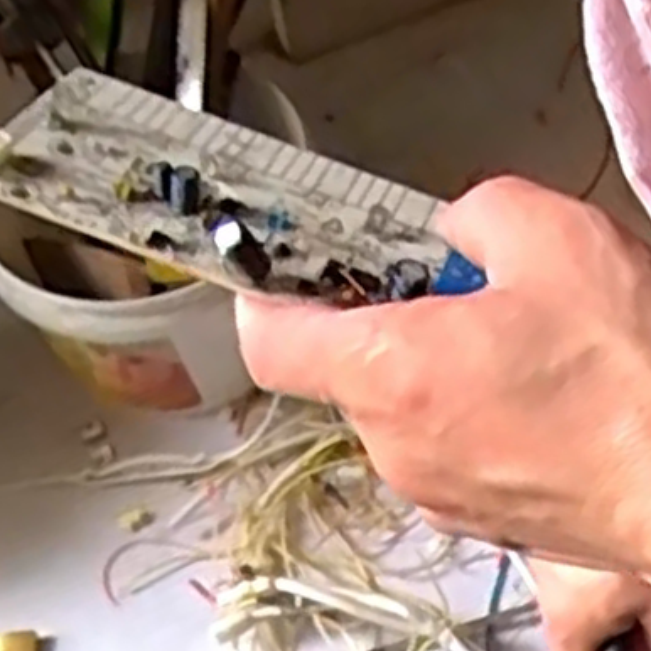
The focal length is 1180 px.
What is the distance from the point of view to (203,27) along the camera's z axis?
805 mm

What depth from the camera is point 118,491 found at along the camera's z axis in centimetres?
82.1

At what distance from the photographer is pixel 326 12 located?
3.353ft

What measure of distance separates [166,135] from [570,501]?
0.557 feet

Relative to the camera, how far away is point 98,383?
2.740 ft

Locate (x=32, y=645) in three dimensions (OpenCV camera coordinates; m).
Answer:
(-0.187, 0.205, 0.763)

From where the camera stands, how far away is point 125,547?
0.80m

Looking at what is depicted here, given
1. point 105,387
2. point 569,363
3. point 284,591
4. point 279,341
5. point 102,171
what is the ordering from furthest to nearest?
1. point 105,387
2. point 284,591
3. point 102,171
4. point 279,341
5. point 569,363

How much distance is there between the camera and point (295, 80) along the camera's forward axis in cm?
102.7

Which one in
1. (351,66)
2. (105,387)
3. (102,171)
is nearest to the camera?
(102,171)

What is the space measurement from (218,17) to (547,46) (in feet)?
1.17

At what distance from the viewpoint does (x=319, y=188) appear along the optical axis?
350 millimetres

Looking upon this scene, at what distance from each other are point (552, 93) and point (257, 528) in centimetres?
48.7

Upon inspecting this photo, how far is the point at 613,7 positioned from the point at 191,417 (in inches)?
17.71

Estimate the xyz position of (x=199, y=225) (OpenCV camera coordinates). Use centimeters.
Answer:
(-3.4, -2.7, 32.7)

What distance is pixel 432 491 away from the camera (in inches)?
10.81

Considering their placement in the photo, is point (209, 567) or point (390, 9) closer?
point (209, 567)

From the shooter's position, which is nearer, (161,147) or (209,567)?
(161,147)

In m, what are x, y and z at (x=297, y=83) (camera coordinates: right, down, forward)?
(-0.023, -0.208, 1.023)

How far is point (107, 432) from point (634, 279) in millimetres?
640

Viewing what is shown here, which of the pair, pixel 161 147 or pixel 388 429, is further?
pixel 161 147

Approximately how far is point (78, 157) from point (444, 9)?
781mm

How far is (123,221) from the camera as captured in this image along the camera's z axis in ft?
1.05
